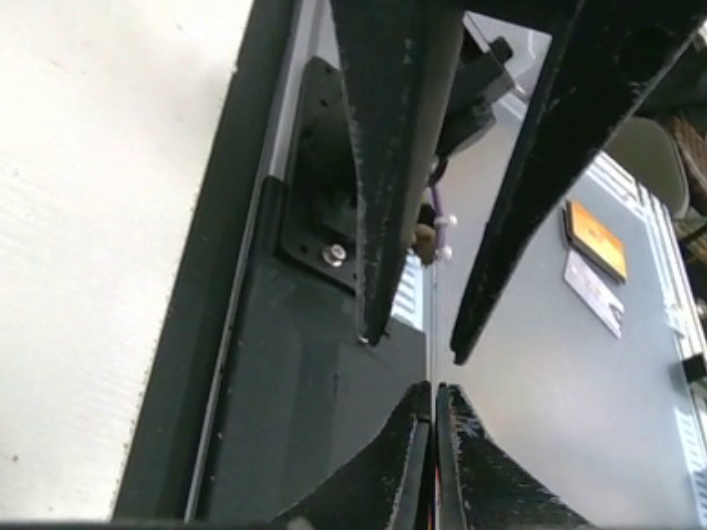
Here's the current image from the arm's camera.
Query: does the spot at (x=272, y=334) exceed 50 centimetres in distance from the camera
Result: No.
